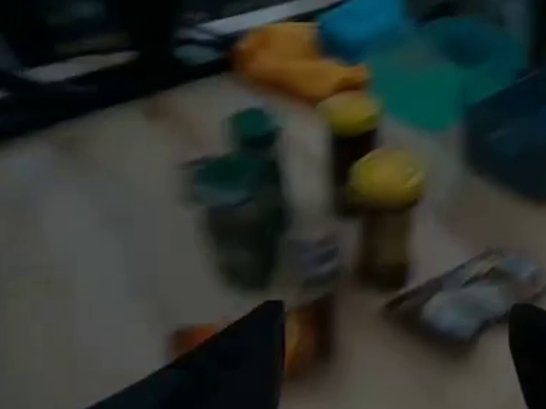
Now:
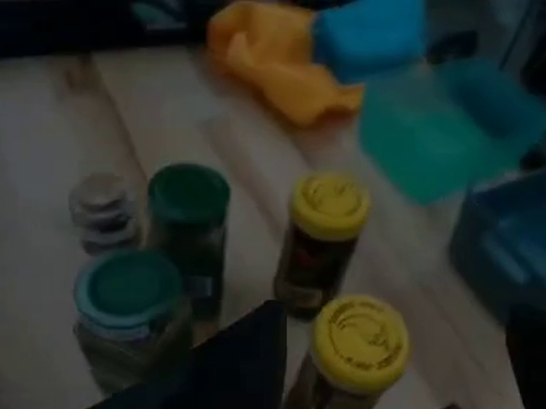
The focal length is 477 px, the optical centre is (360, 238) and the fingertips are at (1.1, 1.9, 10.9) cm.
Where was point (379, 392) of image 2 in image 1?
[410, 205]
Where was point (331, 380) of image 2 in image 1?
[374, 202]
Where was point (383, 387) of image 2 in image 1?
[413, 199]
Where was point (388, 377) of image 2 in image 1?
[412, 188]
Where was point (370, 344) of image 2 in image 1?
[397, 168]
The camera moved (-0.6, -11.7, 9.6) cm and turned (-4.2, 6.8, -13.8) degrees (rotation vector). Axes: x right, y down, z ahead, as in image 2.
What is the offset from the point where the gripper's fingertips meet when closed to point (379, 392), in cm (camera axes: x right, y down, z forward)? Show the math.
Match in image 1: (410, 205)
Lens distortion: small
With the camera's turn undone = (410, 205) rotated by (4.2, -6.8, 13.8) degrees = (365, 176)
Shift in y = 176 - 392 = -216 px
Pixels from centre = 176 - 238 = -62 px
Depth = (focal length · move down - pixels from centre · move ahead) / shift = (477 · (-11.7) - (-62) · 9.6) / (-216) = (-5580.9 - (-595.2)) / (-216) = -4985.7 / (-216) = 23.1 cm
Right of the camera = (x - centre x) · depth / focal length = (379 - 360) · 23.1 / 477 = 0.9 cm
Down from the camera = (y - centre y) · depth / focal length = (392 - 238) · 23.1 / 477 = 7.5 cm
Offset = (right, down, depth) - fingertips = (0.9, 7.5, 23.1) - (1.1, 1.9, 10.9) = (-0.2, 5.6, 12.2) cm
Between the fingers? no
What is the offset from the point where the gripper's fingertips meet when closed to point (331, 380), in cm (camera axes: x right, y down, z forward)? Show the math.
Match in image 1: (374, 202)
Lens distortion: small
With the camera's turn undone = (374, 202) rotated by (4.2, -6.8, 13.8) degrees = (330, 164)
Shift in y = 164 - 380 = -216 px
Pixels from centre = 164 - 238 = -74 px
Depth = (focal length · move down - pixels from centre · move ahead) / shift = (477 · (-11.7) - (-74) · 9.6) / (-216) = (-5580.9 - (-710.4)) / (-216) = -4870.5 / (-216) = 22.5 cm
Right of the camera = (x - centre x) · depth / focal length = (331 - 360) · 22.5 / 477 = -1.4 cm
Down from the camera = (y - centre y) · depth / focal length = (380 - 238) · 22.5 / 477 = 6.7 cm
Offset = (right, down, depth) - fingertips = (-1.4, 6.7, 22.5) - (1.1, 1.9, 10.9) = (-2.5, 4.8, 11.6) cm
Between the fingers? no
